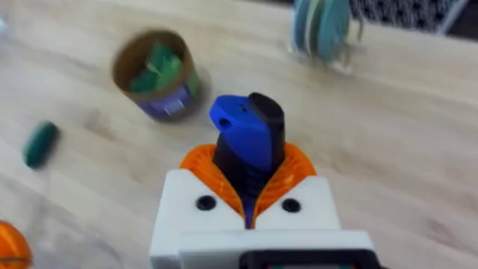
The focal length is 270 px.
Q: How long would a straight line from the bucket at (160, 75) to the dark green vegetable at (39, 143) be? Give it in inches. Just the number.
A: 11.0
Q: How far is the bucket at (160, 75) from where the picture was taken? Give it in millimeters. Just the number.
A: 452
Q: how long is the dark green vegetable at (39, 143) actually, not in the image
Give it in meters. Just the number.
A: 0.091
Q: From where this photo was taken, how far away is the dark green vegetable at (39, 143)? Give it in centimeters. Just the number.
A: 51.3
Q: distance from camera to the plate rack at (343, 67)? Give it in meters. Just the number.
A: 0.503
